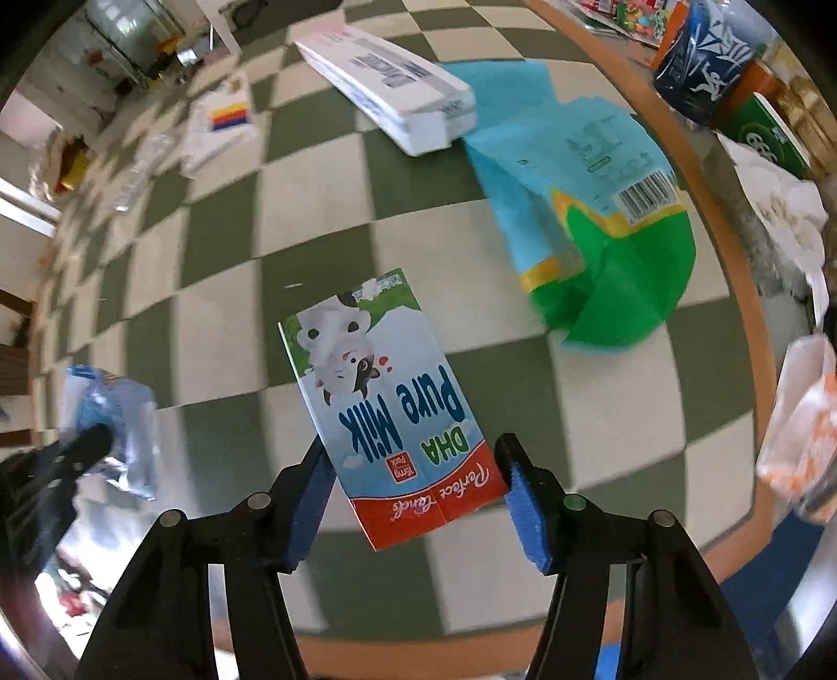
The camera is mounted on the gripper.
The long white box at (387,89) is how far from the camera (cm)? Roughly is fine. 14 centimetres
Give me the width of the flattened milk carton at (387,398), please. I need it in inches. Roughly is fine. 2 inches
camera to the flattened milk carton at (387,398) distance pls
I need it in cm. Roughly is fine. 11 centimetres
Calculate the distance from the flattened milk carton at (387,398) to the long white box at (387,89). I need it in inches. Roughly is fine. 7 inches
